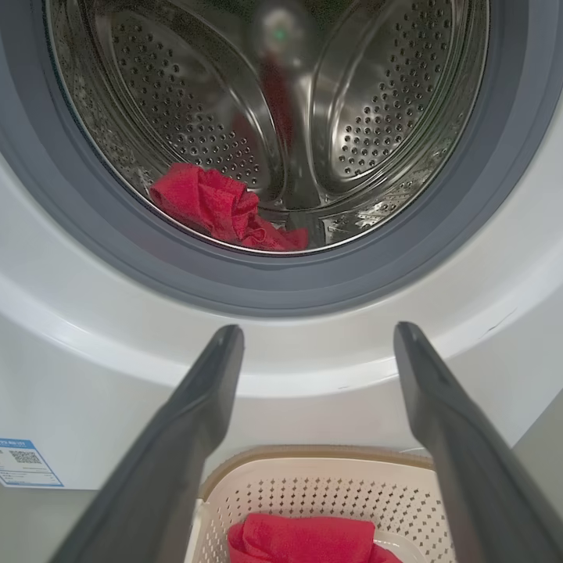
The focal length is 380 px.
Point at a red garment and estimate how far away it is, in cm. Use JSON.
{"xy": [270, 538], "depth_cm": 39.0}
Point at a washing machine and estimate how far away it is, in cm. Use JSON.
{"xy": [489, 141], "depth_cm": 23.4}
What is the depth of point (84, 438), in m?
0.368
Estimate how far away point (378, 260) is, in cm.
29.0
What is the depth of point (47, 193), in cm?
22.5
